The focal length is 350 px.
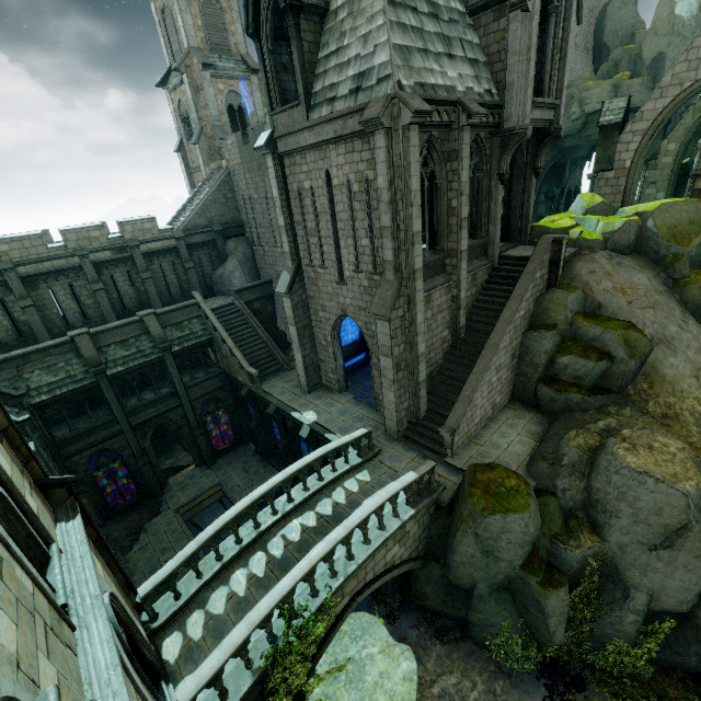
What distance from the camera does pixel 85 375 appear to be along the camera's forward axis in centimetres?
1909

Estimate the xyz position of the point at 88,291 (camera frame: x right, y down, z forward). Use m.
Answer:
(-16.30, -3.64, 21.78)

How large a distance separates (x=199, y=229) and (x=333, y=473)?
20.4 meters

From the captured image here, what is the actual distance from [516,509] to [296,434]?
12771mm

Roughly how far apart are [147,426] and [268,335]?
9357 millimetres

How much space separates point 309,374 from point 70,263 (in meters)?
15.7

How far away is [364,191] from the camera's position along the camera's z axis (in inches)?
513

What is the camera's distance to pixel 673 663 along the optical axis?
38.4 ft

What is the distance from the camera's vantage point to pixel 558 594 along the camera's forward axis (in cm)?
1108

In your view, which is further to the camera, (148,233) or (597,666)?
(148,233)

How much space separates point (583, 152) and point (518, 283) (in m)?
35.2

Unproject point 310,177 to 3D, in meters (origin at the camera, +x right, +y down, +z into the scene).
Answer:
(-1.70, -7.33, 14.90)

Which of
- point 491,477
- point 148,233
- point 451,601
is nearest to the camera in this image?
point 491,477

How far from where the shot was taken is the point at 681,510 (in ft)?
31.9

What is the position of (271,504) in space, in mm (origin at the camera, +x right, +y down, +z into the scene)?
(-2636, 5108, 11633)

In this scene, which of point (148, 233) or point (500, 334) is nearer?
point (500, 334)

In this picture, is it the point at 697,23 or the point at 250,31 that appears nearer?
the point at 250,31

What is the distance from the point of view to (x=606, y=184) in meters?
19.9

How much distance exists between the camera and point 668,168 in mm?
26156

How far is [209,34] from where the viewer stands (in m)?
26.8

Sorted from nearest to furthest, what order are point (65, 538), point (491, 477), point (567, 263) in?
point (65, 538), point (491, 477), point (567, 263)

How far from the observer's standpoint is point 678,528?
32.7 ft

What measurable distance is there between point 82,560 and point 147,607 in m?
4.04
